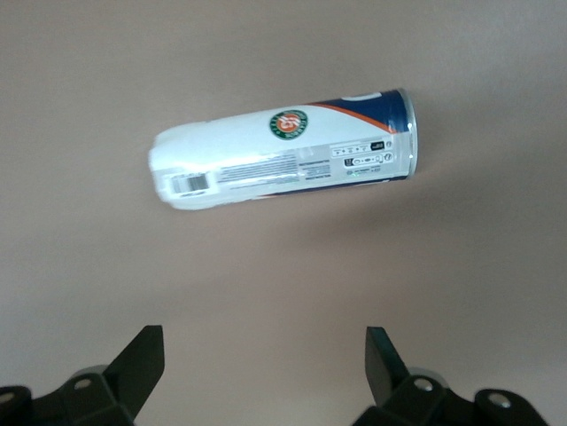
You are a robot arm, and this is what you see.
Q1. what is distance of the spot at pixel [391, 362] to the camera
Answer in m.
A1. 0.119

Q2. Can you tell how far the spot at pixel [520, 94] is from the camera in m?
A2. 0.310

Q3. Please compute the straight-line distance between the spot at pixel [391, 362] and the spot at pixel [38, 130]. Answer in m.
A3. 0.391

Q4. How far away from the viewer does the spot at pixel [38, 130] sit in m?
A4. 0.344

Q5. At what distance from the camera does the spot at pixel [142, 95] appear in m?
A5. 0.331

